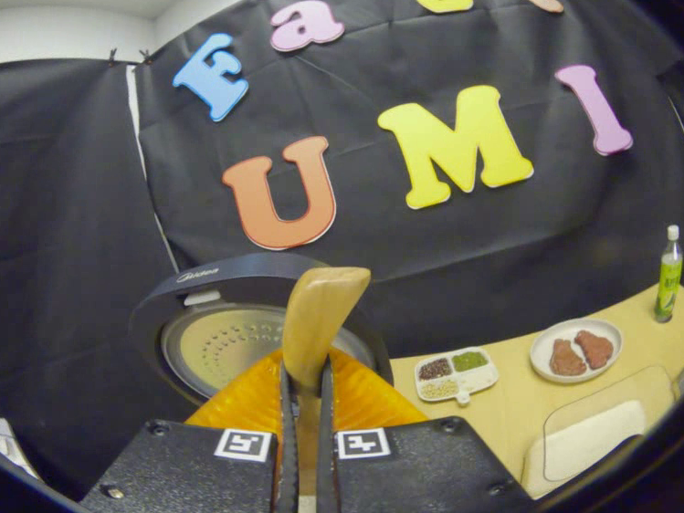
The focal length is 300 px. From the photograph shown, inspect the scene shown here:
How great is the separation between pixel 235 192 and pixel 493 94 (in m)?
0.762

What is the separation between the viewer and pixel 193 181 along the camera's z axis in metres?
0.741

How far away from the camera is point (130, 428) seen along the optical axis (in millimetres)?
536

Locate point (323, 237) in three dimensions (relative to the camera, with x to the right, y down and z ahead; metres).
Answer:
(-0.044, -0.052, 0.719)

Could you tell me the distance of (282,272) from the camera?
0.163 metres

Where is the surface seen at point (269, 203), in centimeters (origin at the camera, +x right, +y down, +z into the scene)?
(-18.4, -15.5, 72.4)

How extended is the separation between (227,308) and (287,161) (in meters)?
0.625

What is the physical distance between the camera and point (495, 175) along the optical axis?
2.047 ft

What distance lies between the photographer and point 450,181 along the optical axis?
0.653 meters

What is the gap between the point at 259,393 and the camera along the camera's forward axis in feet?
0.314

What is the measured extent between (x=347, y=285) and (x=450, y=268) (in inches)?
25.34

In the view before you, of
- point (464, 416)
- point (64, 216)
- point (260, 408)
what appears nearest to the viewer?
point (260, 408)

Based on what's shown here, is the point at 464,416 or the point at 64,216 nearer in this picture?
the point at 464,416

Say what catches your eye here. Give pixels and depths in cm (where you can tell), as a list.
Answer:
- compartment dish (454, 374): 52.4 cm
- open lid (227, 338)
- plate (574, 349)
- green bottle (669, 274)

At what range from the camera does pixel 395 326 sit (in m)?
0.731

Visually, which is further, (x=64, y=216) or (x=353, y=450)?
(x=64, y=216)

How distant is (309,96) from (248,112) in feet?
0.587

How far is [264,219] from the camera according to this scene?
0.730 meters
